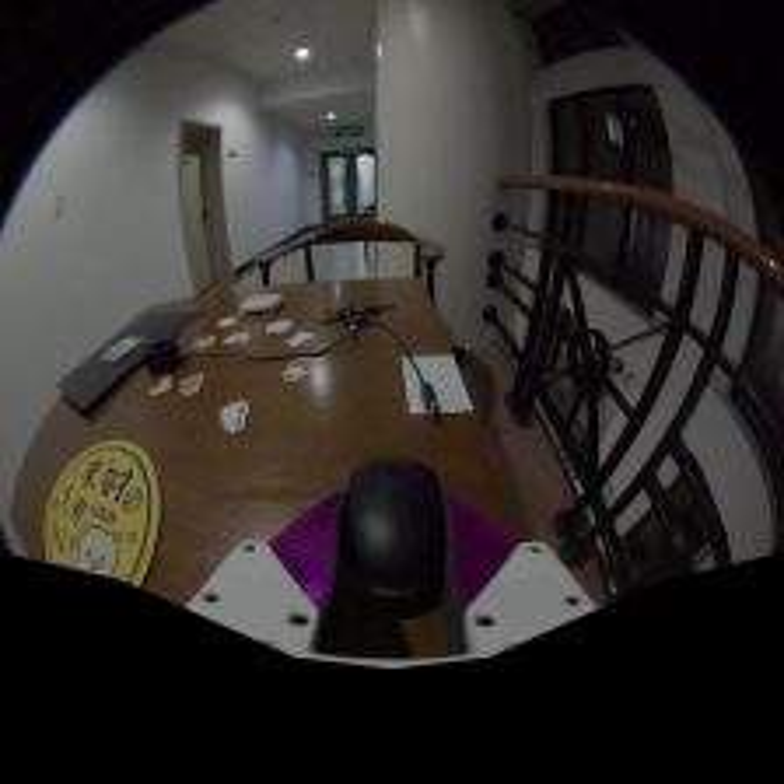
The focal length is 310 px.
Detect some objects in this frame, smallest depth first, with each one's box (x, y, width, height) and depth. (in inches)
1. purple round fan: [270, 494, 244, 115]; 4.1 in
2. small paper sticker: [220, 399, 28, 35]; 10.6 in
3. black cable: [364, 322, 77, 98]; 11.3 in
4. white paper sheet: [402, 354, 70, 62]; 11.8 in
5. small paper sticker: [178, 374, 25, 22]; 12.5 in
6. small paper sticker: [284, 357, 28, 25]; 13.4 in
7. wooden chair: [256, 217, 188, 84]; 33.8 in

